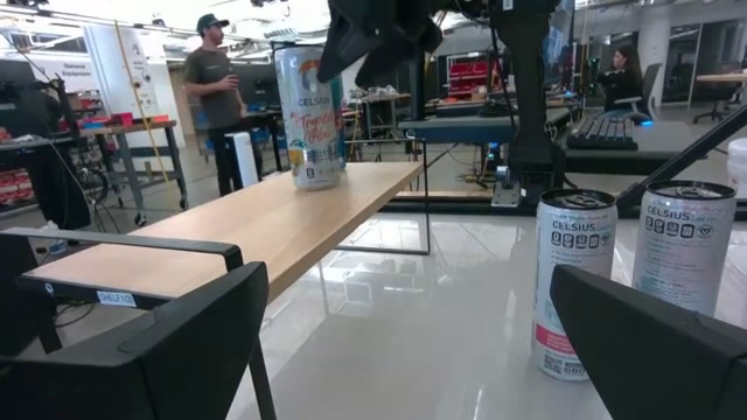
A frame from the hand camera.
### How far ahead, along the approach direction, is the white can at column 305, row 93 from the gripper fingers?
0.346 meters

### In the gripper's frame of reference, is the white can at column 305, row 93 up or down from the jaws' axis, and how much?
up: 0.037 meters

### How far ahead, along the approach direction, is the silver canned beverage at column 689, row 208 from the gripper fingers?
0.168 meters

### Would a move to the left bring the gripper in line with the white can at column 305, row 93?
yep

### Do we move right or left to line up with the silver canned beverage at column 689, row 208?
right

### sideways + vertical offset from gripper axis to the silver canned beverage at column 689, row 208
right: 0.223 meters / down: 0.037 meters

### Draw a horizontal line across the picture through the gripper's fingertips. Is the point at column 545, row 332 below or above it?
below

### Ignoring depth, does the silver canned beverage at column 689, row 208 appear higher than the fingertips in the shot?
yep

